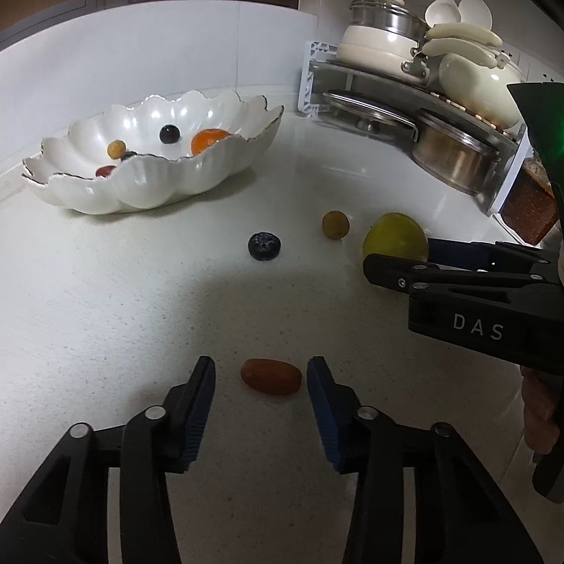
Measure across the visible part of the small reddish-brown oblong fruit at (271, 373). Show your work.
True size ≈ 1.7 cm
Edges: (267, 393), (274, 359)
Size in pixels = √((274 − 267)² + (393 − 359)²) = 35 px
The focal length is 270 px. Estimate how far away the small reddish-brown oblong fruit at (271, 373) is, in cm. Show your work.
Depth = focal length × true size / size in pixels = 270 × 1.7 / 35 = 13.1 cm
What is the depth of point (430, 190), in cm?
29.5
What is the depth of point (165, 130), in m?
0.286
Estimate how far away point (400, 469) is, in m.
0.049
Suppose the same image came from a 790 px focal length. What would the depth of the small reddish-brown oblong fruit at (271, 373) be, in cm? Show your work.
Depth = focal length × true size / size in pixels = 790 × 1.7 / 35 = 38.4 cm
